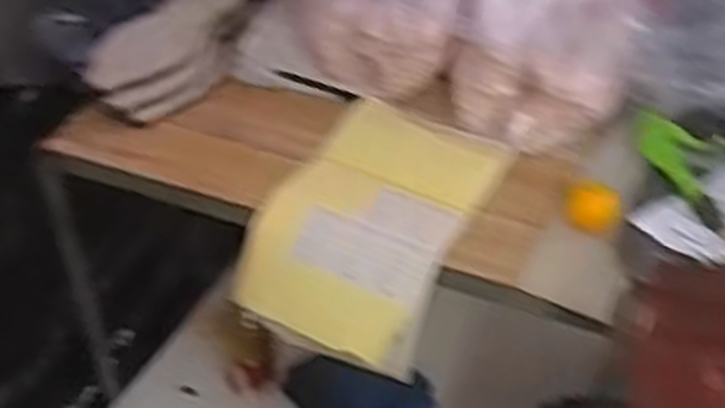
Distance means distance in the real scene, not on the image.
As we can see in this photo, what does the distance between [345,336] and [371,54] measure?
0.394 meters

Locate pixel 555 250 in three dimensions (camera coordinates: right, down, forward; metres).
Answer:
(0.203, 0.049, 1.114)

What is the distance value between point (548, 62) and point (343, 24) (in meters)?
0.255

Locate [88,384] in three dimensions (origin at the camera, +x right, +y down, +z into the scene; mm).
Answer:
(-392, 259, 1543)

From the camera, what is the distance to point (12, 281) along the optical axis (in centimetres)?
167.9

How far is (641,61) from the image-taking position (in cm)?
117.7

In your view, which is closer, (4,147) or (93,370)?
(93,370)

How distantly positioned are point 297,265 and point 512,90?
36.5cm

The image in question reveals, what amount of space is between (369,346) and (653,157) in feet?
1.253

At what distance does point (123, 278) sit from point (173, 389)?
0.199 metres

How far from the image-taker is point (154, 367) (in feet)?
5.025

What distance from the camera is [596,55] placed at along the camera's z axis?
4.034 feet

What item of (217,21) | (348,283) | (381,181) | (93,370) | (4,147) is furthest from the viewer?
(4,147)

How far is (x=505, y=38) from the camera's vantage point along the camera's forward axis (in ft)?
4.113

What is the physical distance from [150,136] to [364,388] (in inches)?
17.53

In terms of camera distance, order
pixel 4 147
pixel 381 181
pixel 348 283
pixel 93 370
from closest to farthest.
pixel 348 283, pixel 381 181, pixel 93 370, pixel 4 147

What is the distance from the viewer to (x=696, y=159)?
45.72 inches

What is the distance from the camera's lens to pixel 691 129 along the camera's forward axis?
1.171 meters

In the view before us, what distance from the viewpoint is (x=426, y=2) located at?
1.296 m

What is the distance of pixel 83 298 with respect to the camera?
149.5 cm

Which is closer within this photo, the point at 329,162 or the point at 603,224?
the point at 603,224

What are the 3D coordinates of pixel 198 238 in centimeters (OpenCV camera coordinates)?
(-25.0, 5.2, 163.9)

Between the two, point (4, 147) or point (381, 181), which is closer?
point (381, 181)
